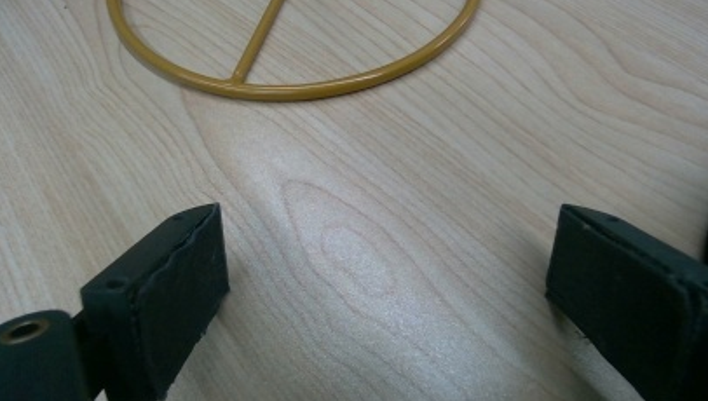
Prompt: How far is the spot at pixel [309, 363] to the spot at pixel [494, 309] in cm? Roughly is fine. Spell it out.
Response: five centimetres

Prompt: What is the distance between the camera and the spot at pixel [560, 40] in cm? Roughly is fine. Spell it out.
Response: fourteen centimetres

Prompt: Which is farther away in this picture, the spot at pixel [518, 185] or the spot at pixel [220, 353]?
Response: the spot at pixel [518, 185]

